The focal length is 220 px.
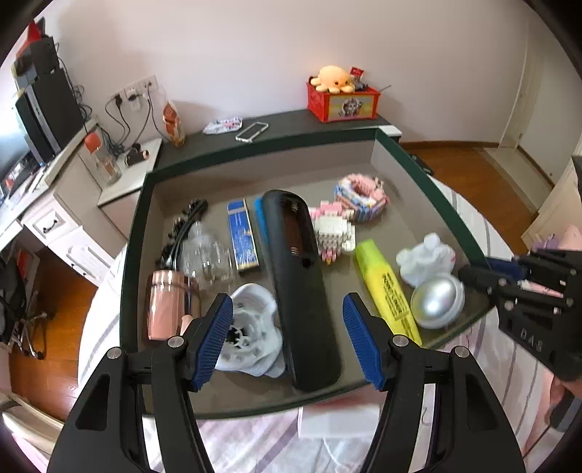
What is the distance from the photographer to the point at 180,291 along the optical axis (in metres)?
0.146

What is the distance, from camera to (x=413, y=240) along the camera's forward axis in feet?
0.666

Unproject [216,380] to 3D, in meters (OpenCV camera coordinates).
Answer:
(-0.052, 0.108, 0.141)

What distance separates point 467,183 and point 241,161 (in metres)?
1.861

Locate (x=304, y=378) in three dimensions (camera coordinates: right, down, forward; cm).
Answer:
(1.2, 8.4, 11.7)

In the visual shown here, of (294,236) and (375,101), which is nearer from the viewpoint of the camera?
(294,236)

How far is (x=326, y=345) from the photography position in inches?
5.10

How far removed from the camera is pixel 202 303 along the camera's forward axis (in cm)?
17.4

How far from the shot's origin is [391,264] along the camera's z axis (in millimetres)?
189

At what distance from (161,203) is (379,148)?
0.265 metres

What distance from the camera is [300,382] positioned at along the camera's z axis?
0.380ft

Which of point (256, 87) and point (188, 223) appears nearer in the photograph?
point (188, 223)

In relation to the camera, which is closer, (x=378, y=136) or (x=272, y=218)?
(x=272, y=218)

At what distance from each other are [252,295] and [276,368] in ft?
0.167

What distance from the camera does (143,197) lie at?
0.188m

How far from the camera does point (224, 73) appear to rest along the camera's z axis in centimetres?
80.5

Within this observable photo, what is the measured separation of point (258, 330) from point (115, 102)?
1.196 metres

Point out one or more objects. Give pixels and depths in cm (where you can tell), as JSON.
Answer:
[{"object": "blue box", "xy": [259, 215]}, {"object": "tray", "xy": [429, 182], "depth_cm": 17.7}, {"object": "clear bottle", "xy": [207, 258]}, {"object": "white charger", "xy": [251, 328], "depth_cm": 12.8}, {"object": "black remote", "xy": [302, 291], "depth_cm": 13.8}]
